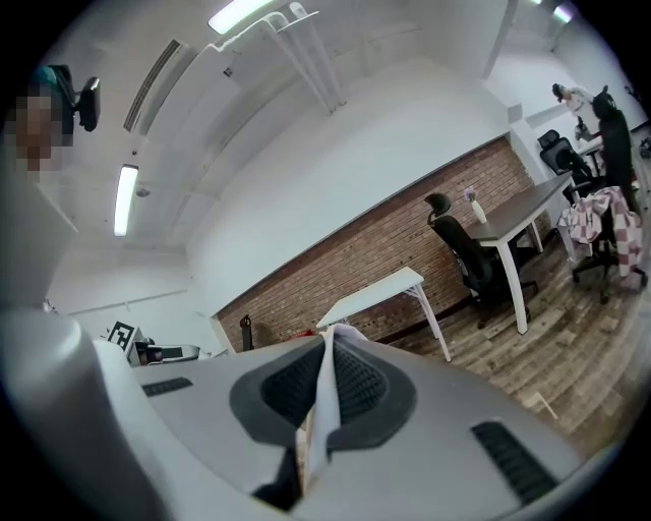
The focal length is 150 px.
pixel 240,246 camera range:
6.9 ft.
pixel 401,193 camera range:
4.9 ft.
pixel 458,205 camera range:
4.2 ft.
